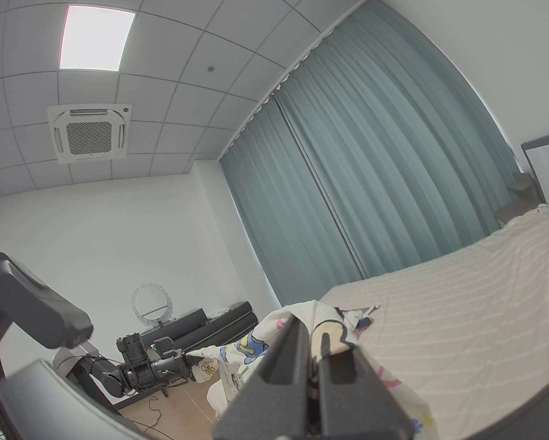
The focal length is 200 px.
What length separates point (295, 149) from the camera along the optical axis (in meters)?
2.23

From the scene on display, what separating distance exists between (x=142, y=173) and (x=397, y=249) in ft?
12.08

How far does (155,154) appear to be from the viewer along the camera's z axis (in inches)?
103.21

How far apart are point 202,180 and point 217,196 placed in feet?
1.20

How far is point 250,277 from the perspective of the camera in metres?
2.97

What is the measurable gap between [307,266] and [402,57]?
2.54 m

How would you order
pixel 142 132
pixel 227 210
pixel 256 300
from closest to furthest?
1. pixel 142 132
2. pixel 256 300
3. pixel 227 210

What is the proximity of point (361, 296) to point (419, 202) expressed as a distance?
937 millimetres

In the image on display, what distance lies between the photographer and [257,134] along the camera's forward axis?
2.67 metres

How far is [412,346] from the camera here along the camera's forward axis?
0.57 meters

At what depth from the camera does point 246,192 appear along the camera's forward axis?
305.3 centimetres

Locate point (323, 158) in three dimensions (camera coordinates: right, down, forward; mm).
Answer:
(519, -657, 1988)

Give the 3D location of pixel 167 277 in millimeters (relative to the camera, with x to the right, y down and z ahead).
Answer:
(-1532, 819, 2607)

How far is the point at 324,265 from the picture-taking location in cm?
227.0

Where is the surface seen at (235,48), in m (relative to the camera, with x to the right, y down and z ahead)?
(-0.460, -1.692, 1.552)

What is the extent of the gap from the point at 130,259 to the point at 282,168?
2.40 meters

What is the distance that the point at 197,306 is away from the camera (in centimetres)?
268.5

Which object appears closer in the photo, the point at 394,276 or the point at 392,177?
the point at 394,276

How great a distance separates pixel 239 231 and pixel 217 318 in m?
1.35

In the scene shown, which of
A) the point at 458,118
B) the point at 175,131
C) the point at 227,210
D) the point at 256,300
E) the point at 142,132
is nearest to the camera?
the point at 458,118

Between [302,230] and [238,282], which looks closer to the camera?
[302,230]

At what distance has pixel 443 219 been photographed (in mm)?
1272

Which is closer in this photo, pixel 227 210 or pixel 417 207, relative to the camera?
pixel 417 207
